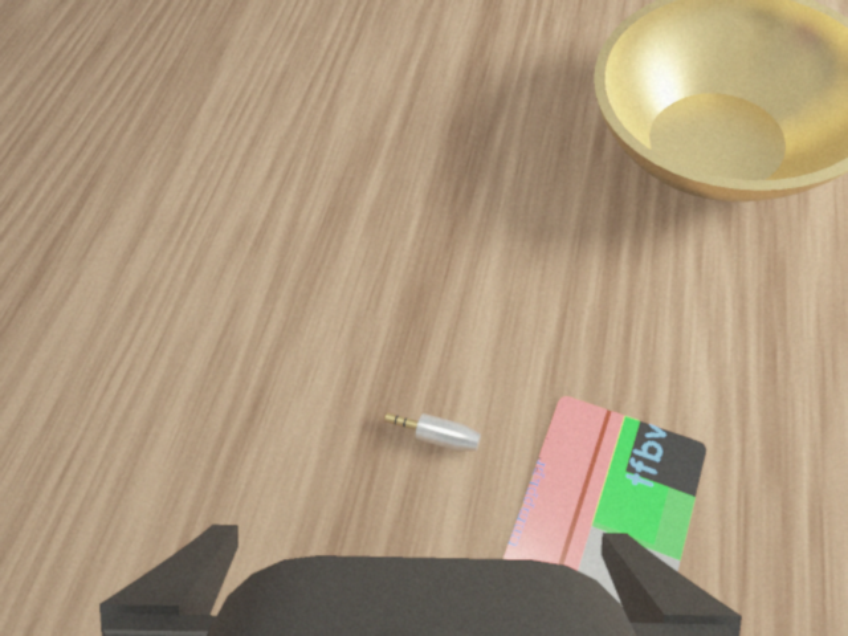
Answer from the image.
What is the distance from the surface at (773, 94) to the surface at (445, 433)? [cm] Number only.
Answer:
21.2
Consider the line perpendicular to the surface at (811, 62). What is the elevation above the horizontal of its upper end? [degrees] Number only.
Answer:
35
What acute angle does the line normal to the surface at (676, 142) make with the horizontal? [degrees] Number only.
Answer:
90
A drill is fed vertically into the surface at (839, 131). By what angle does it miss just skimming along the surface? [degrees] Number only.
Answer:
36
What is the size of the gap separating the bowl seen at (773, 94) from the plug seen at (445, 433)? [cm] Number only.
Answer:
11.9
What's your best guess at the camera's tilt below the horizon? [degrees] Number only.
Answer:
61
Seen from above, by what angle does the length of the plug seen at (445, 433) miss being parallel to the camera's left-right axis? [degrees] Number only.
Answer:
18
